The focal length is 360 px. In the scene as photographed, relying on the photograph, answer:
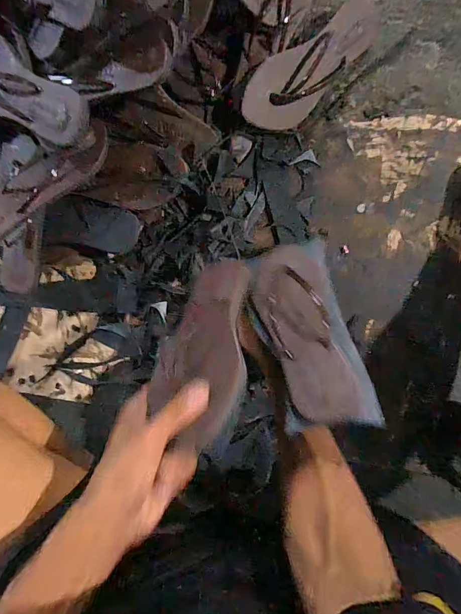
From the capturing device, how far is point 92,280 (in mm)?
614

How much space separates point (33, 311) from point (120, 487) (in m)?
0.433

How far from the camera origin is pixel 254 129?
0.563m

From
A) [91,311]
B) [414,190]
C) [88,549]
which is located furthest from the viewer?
[91,311]

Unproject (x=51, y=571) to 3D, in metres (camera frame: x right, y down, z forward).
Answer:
(-0.133, 0.198, 0.269)

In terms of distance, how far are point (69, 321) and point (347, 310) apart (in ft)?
1.523

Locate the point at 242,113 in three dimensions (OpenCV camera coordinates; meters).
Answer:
(0.019, -0.297, 0.553)

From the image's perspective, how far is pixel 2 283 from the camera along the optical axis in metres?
0.615

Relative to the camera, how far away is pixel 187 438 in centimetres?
31.2

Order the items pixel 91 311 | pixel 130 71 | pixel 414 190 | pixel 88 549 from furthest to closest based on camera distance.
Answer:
pixel 91 311 → pixel 414 190 → pixel 130 71 → pixel 88 549

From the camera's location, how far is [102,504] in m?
0.289

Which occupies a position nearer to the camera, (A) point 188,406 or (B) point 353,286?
(A) point 188,406

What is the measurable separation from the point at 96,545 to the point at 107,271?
41.7cm

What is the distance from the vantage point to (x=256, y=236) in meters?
0.580

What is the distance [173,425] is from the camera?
30.4 cm

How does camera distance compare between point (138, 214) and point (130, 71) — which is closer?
point (130, 71)

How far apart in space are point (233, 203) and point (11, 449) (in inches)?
17.12

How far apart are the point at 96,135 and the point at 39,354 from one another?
37.1 cm

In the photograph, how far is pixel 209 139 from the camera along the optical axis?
547 mm

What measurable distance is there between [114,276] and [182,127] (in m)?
0.258

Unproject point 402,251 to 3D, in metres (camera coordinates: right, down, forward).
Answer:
(0.266, -0.086, 0.554)

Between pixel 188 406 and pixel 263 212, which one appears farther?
pixel 263 212

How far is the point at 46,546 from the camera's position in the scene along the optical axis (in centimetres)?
27.1
